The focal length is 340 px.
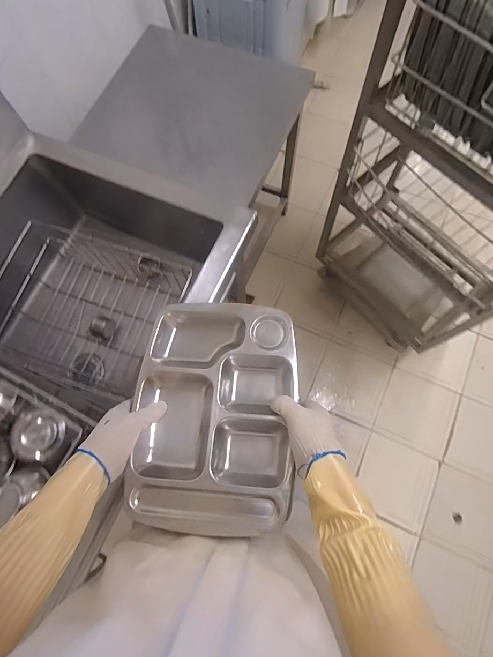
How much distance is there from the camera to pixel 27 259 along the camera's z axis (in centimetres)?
104.6

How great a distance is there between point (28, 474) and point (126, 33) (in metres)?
1.55

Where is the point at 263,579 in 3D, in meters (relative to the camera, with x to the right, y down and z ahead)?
(0.020, 0.293, 0.402)

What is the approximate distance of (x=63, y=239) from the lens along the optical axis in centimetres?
113.4

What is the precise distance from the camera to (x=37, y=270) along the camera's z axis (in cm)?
110.4

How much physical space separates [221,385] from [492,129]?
0.70m

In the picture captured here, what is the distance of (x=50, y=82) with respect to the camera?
1.13m

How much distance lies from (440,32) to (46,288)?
1.21 m

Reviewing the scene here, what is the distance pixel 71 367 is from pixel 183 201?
62.9 centimetres

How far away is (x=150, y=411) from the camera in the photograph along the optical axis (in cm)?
55.1

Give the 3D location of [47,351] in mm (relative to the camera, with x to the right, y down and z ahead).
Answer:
(-628, 74, 1088)

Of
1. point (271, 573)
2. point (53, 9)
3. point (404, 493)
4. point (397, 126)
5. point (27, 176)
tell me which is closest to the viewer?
point (271, 573)

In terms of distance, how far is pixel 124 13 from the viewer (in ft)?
4.19

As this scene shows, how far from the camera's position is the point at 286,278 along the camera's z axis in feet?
5.58

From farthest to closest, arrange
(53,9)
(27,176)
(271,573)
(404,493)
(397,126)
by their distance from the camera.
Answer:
(404,493) > (53,9) > (27,176) > (397,126) > (271,573)

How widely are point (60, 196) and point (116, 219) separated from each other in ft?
0.57

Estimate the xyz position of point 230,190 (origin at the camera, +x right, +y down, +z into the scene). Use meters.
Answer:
(-0.050, -0.423, 1.053)

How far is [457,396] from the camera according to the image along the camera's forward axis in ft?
5.08

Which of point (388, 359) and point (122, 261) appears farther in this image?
point (388, 359)

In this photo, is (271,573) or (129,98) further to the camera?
(129,98)

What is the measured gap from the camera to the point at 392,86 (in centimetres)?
74.3

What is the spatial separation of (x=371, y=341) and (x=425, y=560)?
917 millimetres

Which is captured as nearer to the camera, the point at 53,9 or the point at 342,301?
the point at 53,9
